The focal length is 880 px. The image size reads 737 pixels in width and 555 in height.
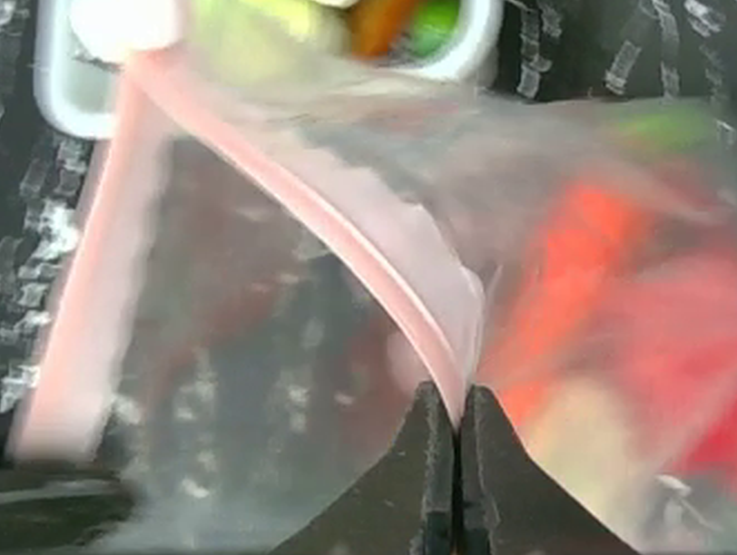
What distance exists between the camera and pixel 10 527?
174 mm

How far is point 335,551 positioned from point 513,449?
0.038 metres

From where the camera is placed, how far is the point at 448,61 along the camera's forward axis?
15.36 inches

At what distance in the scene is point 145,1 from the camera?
15.8 centimetres

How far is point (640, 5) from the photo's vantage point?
46.2cm

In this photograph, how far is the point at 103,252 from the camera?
175mm

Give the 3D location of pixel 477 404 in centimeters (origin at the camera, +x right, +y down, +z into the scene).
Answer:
(1.7, 1.9, 13.1)

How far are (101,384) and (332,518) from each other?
0.111m

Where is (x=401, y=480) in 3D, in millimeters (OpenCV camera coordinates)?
(4, 24, 101)

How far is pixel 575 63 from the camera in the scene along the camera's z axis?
474mm

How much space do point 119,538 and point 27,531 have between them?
0.020 meters

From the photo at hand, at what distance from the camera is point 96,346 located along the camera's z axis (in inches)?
7.29

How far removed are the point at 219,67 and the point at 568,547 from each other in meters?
0.115

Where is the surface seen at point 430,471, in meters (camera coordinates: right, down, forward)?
(0.008, 0.023, 0.103)

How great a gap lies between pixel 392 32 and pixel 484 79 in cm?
5.9

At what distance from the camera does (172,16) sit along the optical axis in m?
0.159

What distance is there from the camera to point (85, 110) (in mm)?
499
